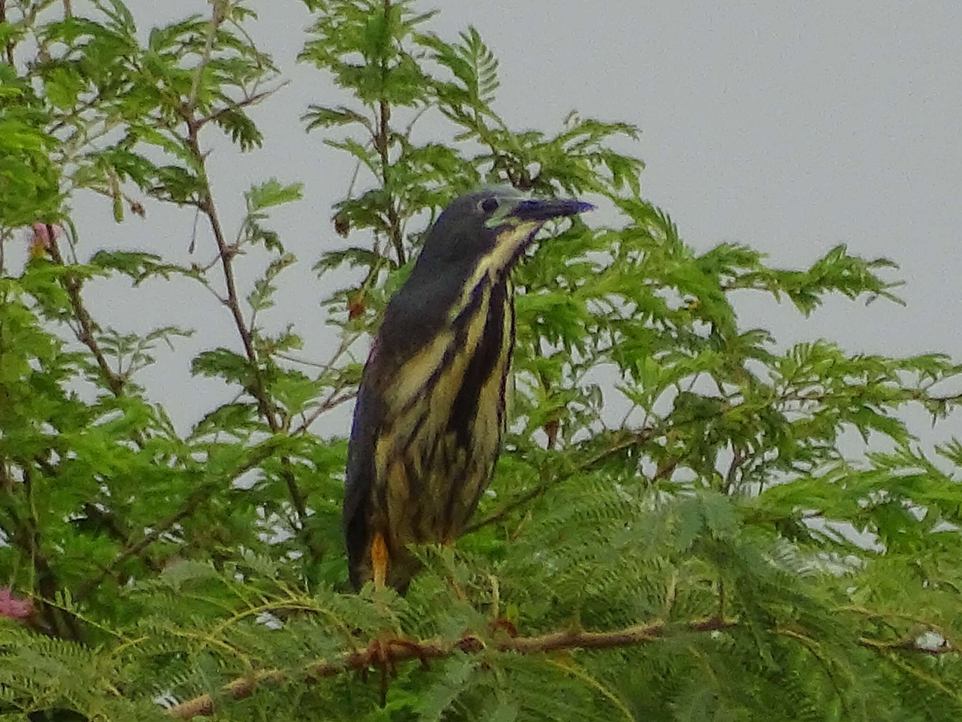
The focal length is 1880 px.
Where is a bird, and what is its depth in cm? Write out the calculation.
Position in the image: (438, 385)
Edge pixels: (374, 587), (504, 186)
Apparent span = √((504 - 374)² + (587 - 186)²) = 422 px
Actual span ≈ 21.0 cm
Depth = focal length · actual span / apparent span = 1880 · 21.0 / 422 = 93.6 cm
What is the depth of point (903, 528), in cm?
87.6
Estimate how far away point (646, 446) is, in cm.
96.2
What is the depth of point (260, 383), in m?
1.014
